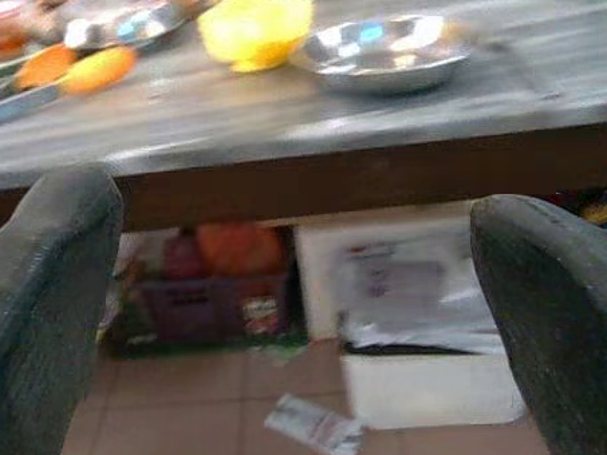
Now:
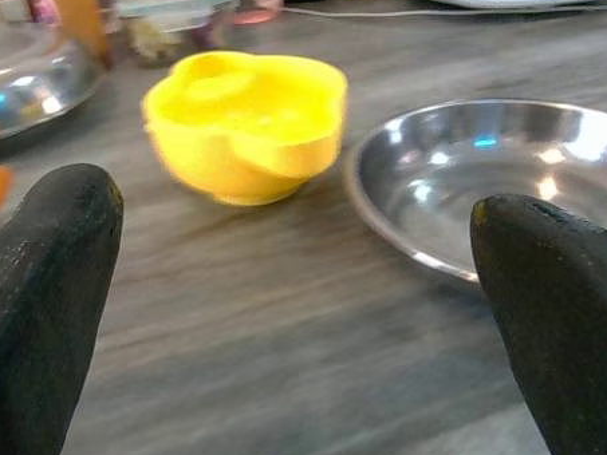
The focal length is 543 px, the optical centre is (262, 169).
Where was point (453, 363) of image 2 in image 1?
[320, 110]
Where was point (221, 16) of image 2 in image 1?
out of view
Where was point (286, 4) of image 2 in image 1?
out of view
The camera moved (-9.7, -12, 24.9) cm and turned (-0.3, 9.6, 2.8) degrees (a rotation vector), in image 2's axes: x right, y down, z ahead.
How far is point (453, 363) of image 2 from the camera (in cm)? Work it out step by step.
In image 1: (320, 110)
Lens distortion: small
Corrected for the turn = (320, 110) rotated by (0.3, -9.6, -2.8) degrees = (226, 107)
Disparity in y = 107 - 363 = -256 px
Pixels from centre = 107 - 169 = -62 px
Depth = (focal length * move down - pixels from centre * move ahead) / disparity = (543 * (-12) - (-62) * 24.9) / (-256) = (-6516 - (-1543.8)) / (-256) = -4972.2 / (-256) = 19.4 cm
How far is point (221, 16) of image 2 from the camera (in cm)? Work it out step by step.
In image 1: out of view, so can't triangulate
Estimated depth ≈ 50.5 cm
